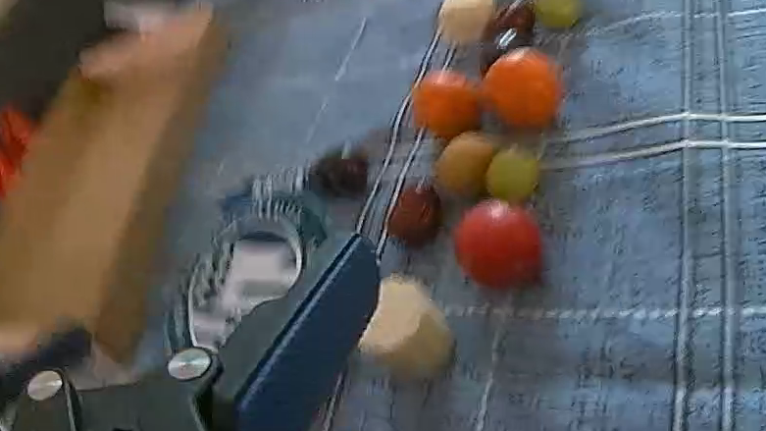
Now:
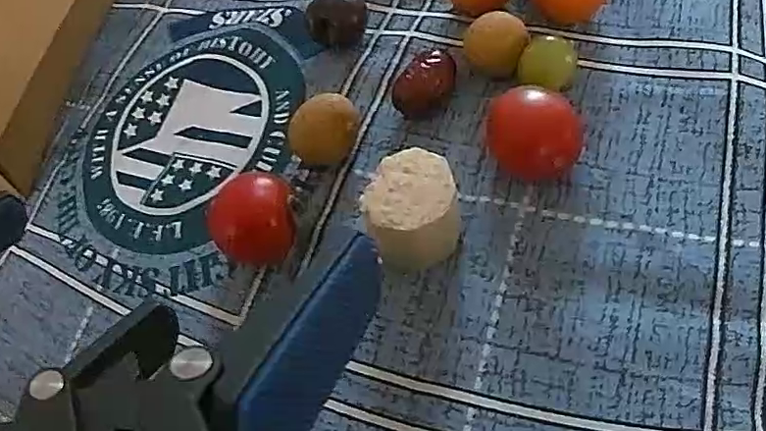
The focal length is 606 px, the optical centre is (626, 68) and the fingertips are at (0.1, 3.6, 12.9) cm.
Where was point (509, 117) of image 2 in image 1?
[470, 235]
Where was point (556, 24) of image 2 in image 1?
[522, 133]
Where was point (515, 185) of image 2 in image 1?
[495, 292]
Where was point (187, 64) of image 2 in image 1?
[236, 230]
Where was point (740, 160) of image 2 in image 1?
[699, 228]
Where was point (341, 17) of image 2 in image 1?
[340, 169]
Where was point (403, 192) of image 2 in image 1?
[385, 318]
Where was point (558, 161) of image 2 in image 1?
[519, 266]
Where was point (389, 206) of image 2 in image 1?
[376, 331]
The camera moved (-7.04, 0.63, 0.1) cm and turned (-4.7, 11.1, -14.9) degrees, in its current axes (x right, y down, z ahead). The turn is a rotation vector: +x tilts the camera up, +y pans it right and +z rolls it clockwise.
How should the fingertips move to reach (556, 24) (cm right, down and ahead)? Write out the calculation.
Same point in image 1: (522, 133)
Lens distortion: small
With the camera's turn undone = (522, 133) rotated by (4.7, -11.1, 14.9) degrees = (390, 40)
Parallax in x = 390 - 556 = -166 px
Pixels from centre = 390 - 626 = -236 px
Depth = (focal length * move right - pixels from centre * move ahead) / parallax = (606 * (-7.04) - (-236) * 0.1) / (-166) = (-4266.24 - (-23.6)) / (-166) = -4242.64 / (-166) = 25.6 cm
Right of the camera = (x - centre x) * depth / focal length = (556 - 626) * 25.6 / 606 = -3.0 cm
Down from the camera = (y - centre y) * depth / focal length = (24 - 68) * 25.6 / 606 = -1.9 cm
From the fingertips = (right, down, depth) - fingertips = (-3.0, -1.9, 25.6) - (0.1, 3.6, 12.9) = (-3.1, -5.5, 12.7) cm
If I closed now, would that point be between the fingertips? no
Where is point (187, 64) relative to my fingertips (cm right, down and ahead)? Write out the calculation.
Same point in image 1: (236, 230)
Lens distortion: too large to triangulate
Depth by eye: about 22.7 cm
Right of the camera: about -20.4 cm
Down from the camera: about -0.2 cm
From the fingertips = (right, down, depth) - fingertips = (-20.4, -0.2, 22.7) - (0.1, 3.6, 12.9) = (-20.5, -3.8, 9.8) cm
If I closed now, would that point be between the fingertips? no
